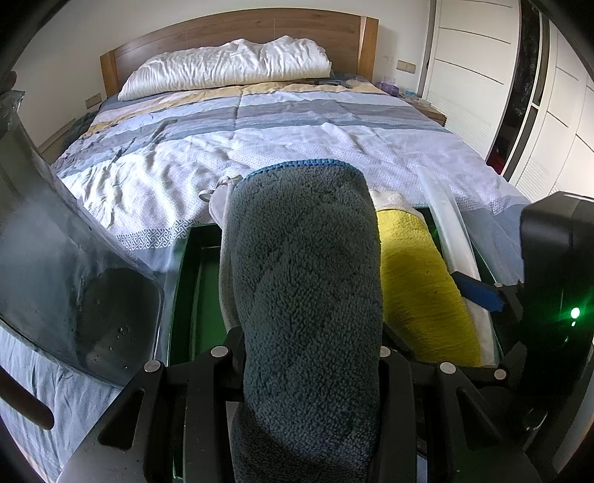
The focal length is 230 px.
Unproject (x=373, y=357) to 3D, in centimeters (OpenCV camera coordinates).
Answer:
(2.4, 3.4, 6.6)

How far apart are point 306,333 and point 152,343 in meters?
0.168

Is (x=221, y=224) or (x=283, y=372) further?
(x=221, y=224)

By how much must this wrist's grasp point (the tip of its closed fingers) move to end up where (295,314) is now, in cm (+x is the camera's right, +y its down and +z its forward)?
(0.0, -1.7, -6.3)

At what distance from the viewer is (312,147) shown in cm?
35.4

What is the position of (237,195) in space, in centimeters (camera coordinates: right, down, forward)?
(-2.6, -2.5, 9.4)

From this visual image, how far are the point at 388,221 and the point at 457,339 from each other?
0.110 metres

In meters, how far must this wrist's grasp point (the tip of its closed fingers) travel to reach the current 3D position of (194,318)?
0.100

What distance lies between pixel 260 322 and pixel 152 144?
54.2 cm

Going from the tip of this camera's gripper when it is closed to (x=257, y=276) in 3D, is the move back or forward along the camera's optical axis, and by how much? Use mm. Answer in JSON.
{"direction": "back", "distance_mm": 55}

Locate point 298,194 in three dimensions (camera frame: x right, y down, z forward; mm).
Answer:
(0, -23, 85)

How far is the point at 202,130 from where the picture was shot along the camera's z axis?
0.441 meters

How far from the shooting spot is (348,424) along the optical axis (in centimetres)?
5.1

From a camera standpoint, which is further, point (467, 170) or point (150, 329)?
point (467, 170)

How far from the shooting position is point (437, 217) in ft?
0.655

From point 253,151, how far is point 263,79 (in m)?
0.712

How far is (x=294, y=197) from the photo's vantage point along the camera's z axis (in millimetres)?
84

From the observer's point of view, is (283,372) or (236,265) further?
(236,265)

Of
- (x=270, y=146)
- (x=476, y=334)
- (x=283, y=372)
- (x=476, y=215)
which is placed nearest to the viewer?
(x=283, y=372)

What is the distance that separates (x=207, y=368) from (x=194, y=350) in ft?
0.364

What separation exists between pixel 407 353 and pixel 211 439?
10.8cm

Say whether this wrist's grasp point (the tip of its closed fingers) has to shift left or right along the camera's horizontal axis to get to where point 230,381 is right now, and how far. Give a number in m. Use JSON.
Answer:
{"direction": "left", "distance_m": 0.023}

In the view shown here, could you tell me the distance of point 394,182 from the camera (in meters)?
0.304

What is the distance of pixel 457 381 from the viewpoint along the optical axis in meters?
0.056

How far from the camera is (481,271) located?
18.3 centimetres

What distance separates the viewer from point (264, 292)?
0.072 meters

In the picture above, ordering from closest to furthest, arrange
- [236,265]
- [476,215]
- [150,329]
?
1. [236,265]
2. [150,329]
3. [476,215]
